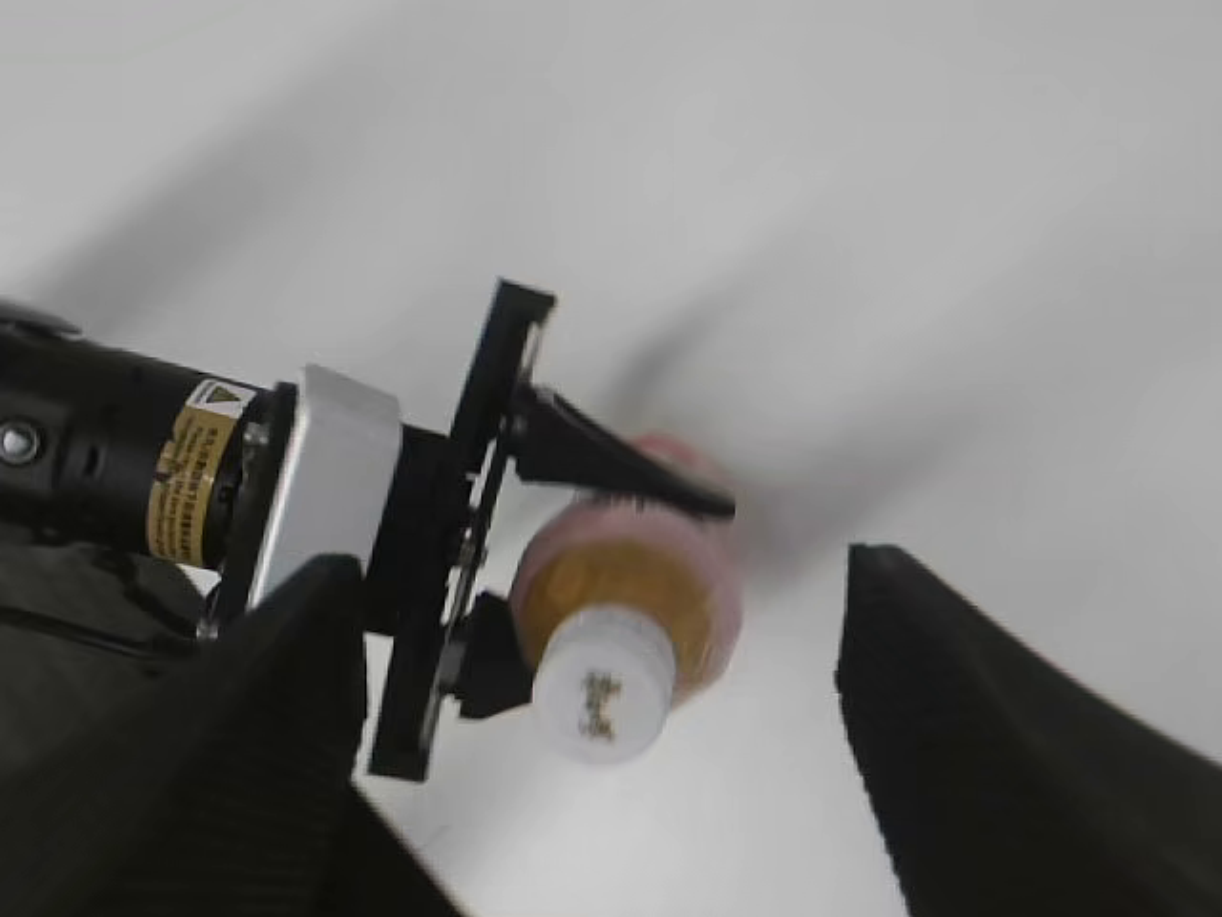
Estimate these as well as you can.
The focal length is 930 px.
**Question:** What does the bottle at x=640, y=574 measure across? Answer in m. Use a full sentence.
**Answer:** The bottle at x=640, y=574 is approximately 0.066 metres in width.

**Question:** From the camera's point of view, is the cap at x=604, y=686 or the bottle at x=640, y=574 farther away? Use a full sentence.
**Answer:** When the bottle at x=640, y=574 and the cap at x=604, y=686 are compared by camera distance, the farther is the bottle.

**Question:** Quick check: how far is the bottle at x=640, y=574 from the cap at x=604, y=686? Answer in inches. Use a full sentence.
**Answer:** The bottle at x=640, y=574 and the cap at x=604, y=686 sit about 2.0 inches from each other.

